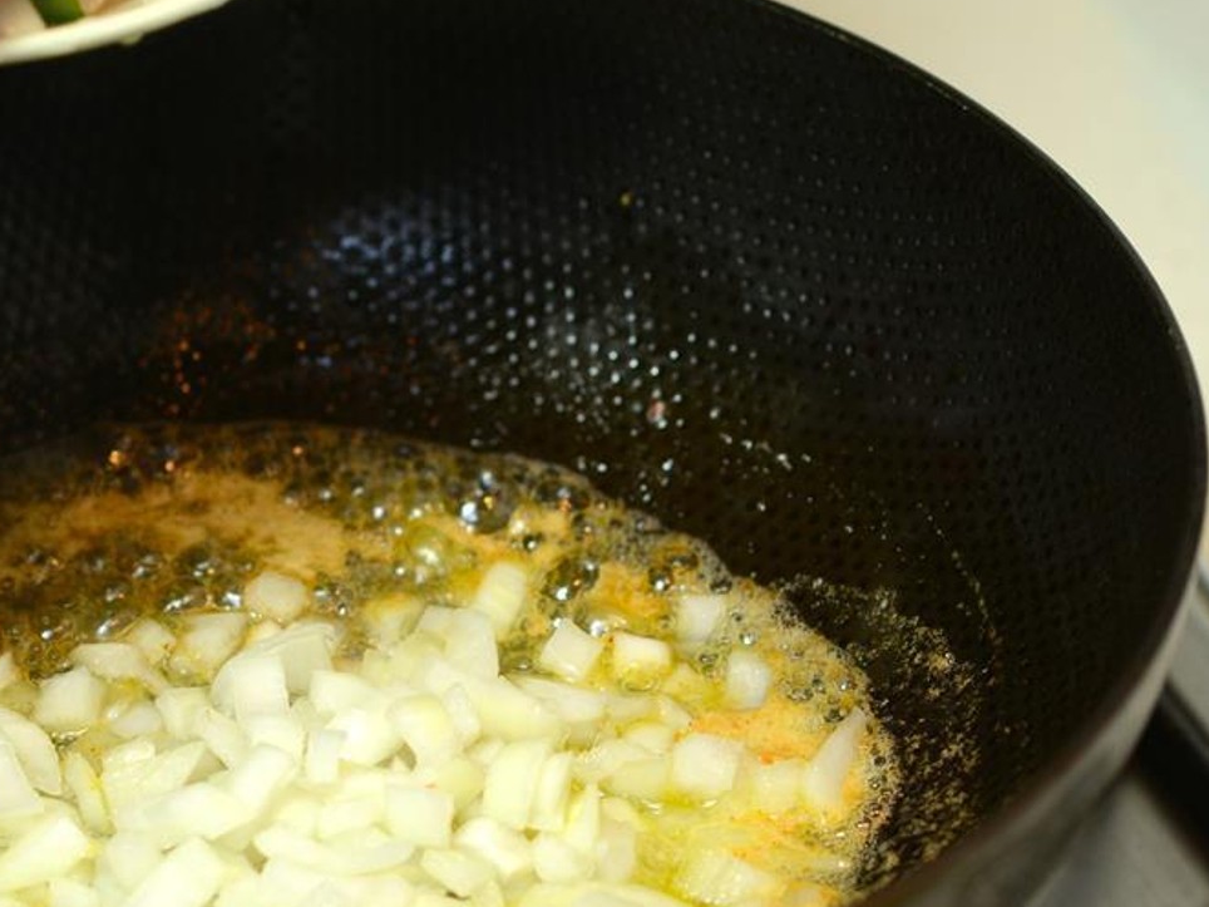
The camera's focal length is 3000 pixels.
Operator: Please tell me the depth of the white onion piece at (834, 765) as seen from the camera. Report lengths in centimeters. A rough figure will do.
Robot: 51 cm
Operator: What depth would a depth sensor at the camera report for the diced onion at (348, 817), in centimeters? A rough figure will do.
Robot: 49 cm
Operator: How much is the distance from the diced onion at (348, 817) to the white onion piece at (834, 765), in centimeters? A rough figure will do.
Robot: 9 cm
